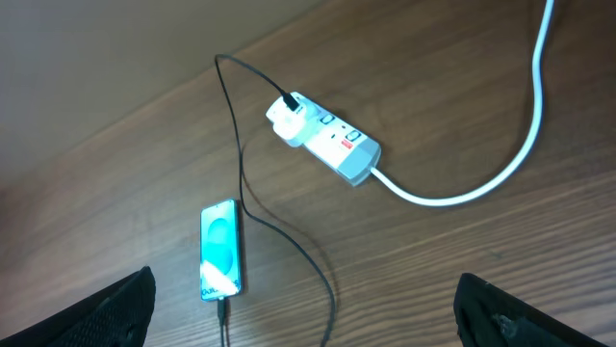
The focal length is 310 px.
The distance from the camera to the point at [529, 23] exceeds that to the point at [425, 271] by eight centimetres.
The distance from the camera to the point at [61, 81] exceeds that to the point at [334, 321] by twenty-eight centimetres.
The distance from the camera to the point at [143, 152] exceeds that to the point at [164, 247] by fourteen centimetres.
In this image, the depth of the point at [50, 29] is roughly fifty-six centimetres.
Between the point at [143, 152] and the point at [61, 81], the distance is twenty-three centimetres.
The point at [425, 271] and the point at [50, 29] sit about seventy-four centimetres from each other.
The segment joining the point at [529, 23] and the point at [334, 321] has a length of forty-eight centimetres.
